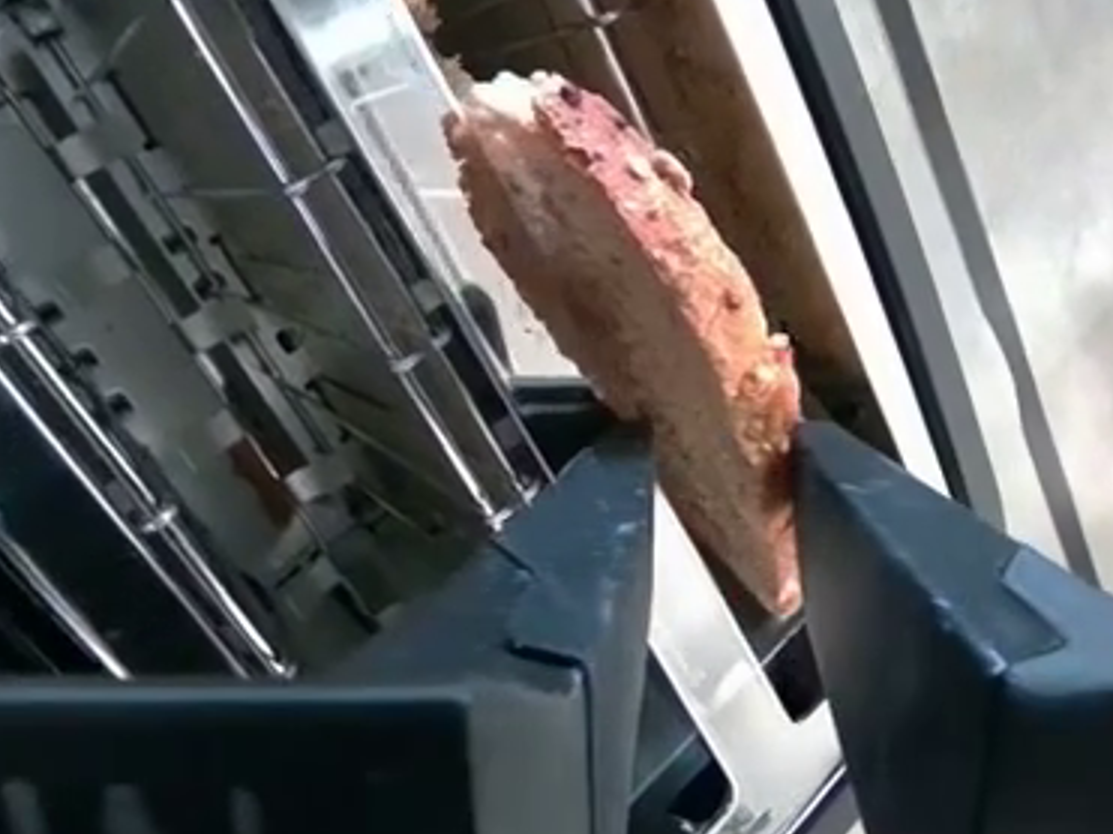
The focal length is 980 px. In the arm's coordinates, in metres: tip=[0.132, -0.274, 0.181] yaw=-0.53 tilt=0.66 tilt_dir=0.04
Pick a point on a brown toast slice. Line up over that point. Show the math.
Brown toast slice: at (607, 268)
Where the gripper would land: (727, 481)
Offset right in the image: about -0.017 m
Offset up in the image: about 0.024 m
Image right, in the arm's axes = (cos(yaw), sin(yaw)) = (cos(-0.53), sin(-0.53)) = (0.863, -0.506)
Image up, in the arm's axes = (-sin(yaw), cos(yaw)) = (0.506, 0.863)
Move = offset right * image right + offset up * image up = -0.017 * (0.863, -0.506) + 0.024 * (0.506, 0.863) = (-0.003, 0.029) m
Goal = tip + move = (0.132, -0.274) + (-0.003, 0.029) = (0.129, -0.245) m
Distance to move = sqrt((-0.003)^2 + 0.029^2) = 0.029 m
Lined up before moving (within 0.02 m)? 0.029 >= 0.02, so no
